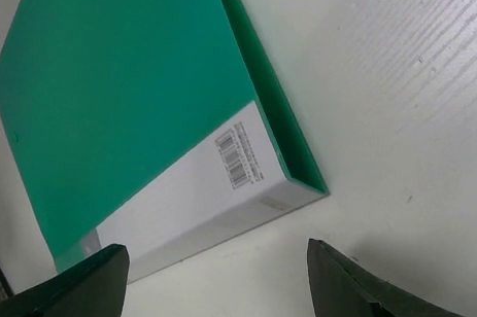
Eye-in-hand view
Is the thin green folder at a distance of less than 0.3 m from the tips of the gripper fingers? yes
